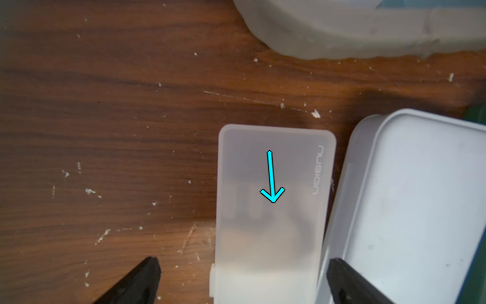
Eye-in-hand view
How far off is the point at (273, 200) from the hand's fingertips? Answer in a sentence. The straight-line distance between the gripper tips and the point at (273, 200) is 3.4 cm.
